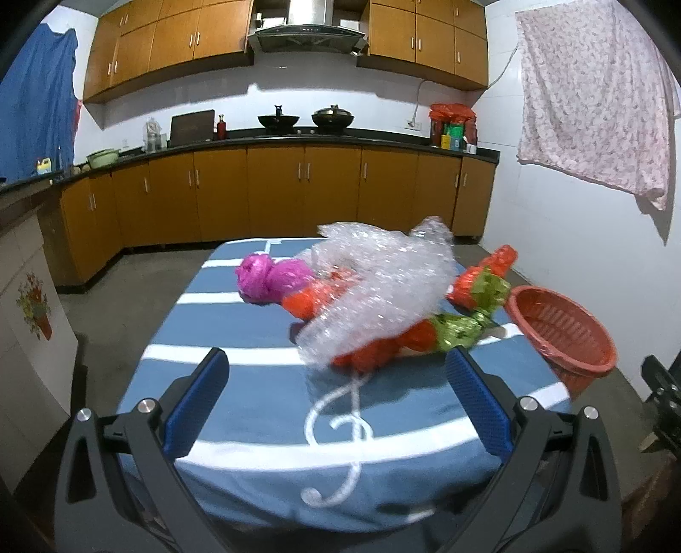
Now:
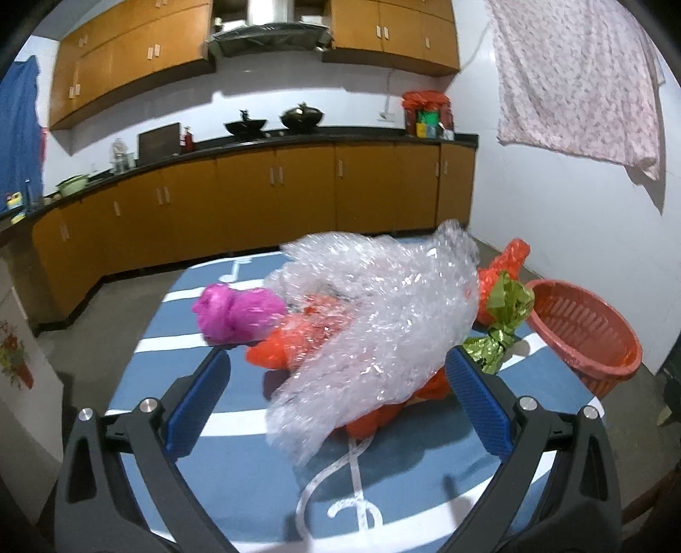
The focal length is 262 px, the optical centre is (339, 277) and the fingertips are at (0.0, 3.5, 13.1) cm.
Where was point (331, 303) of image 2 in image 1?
[350, 271]
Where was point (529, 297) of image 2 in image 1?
[505, 287]
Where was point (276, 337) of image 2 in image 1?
[306, 292]
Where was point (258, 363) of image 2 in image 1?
[291, 309]
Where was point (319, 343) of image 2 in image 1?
[338, 297]
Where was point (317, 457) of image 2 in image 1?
[327, 383]
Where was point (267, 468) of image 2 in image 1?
[287, 388]
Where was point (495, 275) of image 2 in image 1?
[481, 270]
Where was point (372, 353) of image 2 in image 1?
[374, 300]
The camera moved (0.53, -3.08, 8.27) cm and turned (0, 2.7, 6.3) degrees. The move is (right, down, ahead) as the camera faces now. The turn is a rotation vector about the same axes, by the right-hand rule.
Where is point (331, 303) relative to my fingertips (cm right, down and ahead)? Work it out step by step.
In image 1: (350, 271)
Lens distortion: small
Corrected for the turn = (350, 271) rotated by (0, -2.7, -6.3) degrees = (337, 271)
Shift in y = 271 - 303 = -32 px
Pixels from centre = 271 - 277 = -6 px
Depth = (focal length × move down - pixels from centre × move ahead) / shift = (262 × (-3.08) - (-6) × 8.27) / (-32) = (-806.96 - (-49.62)) / (-32) = -757.34 / (-32) = 23.7 cm
Right of the camera = (x - centre x) × depth / focal length = (331 - 339) × 23.7 / 262 = -0.7 cm
Down from the camera = (y - centre y) × depth / focal length = (303 - 277) × 23.7 / 262 = 2.4 cm
From the fingertips = (right, down, depth) - fingertips = (-0.7, 2.4, 23.7) - (0.0, 3.5, 13.1) = (-0.7, -1.1, 10.6) cm
Would the fingertips close on that exact spot? no
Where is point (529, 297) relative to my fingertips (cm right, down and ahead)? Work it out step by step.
In image 1: (505, 287)
Lens distortion: too large to triangulate
Depth by eye ≈ 22.1 cm
Right of the camera ≈ 20.0 cm
Down from the camera ≈ 2.0 cm
From the fingertips = (right, down, depth) - fingertips = (20.0, 2.0, 22.1) - (0.0, 3.5, 13.1) = (20.0, -1.5, 9.0) cm
Would the fingertips close on that exact spot? no
